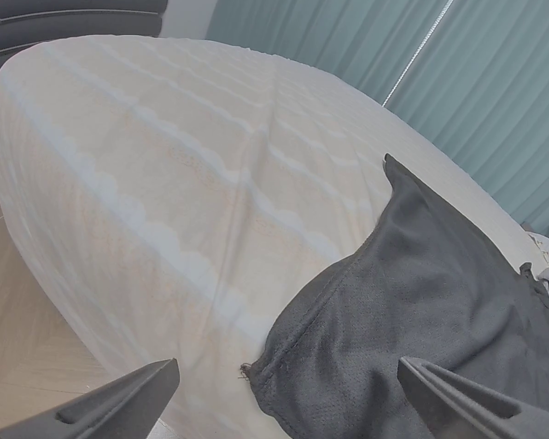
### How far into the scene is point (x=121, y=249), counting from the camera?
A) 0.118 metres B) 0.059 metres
A)

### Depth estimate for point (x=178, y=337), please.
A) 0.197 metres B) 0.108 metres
B)

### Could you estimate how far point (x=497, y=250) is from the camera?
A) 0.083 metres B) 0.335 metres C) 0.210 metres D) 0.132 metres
B)

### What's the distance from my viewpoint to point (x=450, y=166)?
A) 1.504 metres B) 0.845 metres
B)

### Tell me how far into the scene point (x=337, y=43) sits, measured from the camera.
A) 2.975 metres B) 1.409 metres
B)

